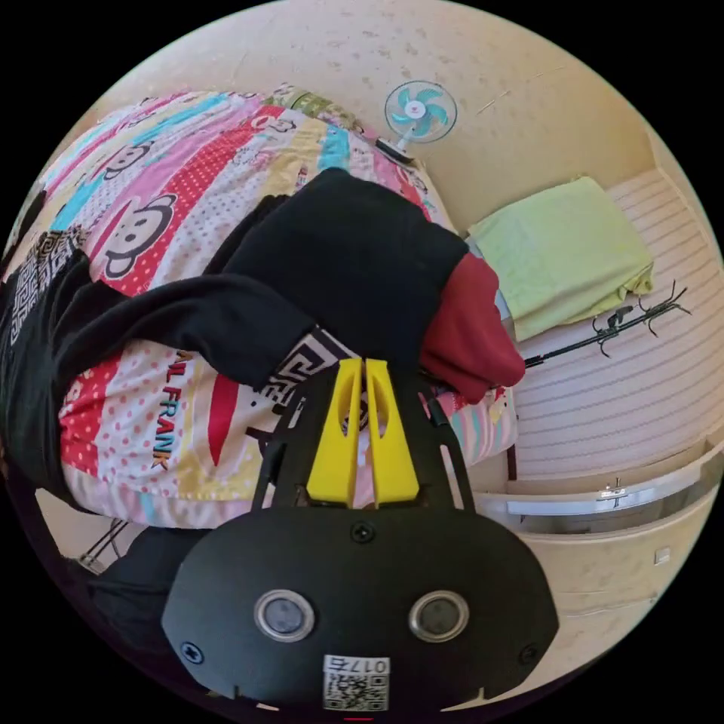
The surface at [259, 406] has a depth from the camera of 28.0 cm.
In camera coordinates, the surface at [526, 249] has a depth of 131.2 cm.
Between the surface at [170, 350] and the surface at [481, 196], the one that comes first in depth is the surface at [170, 350].
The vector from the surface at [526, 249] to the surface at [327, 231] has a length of 200.5 cm.
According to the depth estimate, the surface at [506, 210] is 137.3 cm from the camera.
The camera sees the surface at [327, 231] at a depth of 25.5 cm.
